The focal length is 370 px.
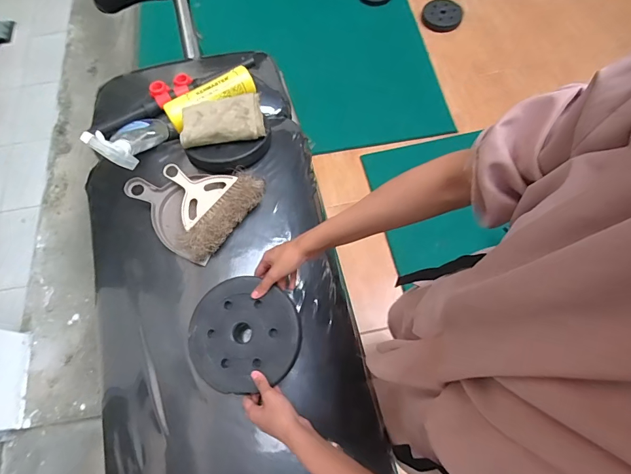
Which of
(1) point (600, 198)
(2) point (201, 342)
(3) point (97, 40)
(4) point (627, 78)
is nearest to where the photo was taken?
(1) point (600, 198)

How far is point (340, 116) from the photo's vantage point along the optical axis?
2231 millimetres

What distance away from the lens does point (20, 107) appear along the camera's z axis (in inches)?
79.49

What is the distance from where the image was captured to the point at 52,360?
46.56 inches

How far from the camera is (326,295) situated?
69.7 centimetres

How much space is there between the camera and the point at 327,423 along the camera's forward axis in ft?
1.986

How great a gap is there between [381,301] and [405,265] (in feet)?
0.532

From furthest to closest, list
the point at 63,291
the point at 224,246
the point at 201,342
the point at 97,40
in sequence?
the point at 97,40 → the point at 63,291 → the point at 224,246 → the point at 201,342

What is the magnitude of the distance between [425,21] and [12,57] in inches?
85.47

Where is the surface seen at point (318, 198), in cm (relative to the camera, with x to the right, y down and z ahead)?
(0.5, -7.9, 76.9)

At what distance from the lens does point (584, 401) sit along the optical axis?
0.600 ft

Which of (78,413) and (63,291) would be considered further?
(63,291)

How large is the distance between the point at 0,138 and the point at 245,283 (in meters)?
2.189

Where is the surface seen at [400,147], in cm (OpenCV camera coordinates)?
(33.9, -35.8, 151.6)

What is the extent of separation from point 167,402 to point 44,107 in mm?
2215

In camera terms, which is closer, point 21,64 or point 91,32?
point 91,32

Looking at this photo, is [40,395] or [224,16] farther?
[224,16]

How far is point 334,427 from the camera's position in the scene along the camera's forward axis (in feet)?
1.993

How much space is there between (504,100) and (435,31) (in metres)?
0.468

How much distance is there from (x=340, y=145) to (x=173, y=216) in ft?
5.896

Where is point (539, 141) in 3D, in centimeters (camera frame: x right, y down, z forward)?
(17.5, -7.5, 30.0)

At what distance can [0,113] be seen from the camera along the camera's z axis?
1.967m

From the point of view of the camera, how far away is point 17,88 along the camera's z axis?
201.1 cm
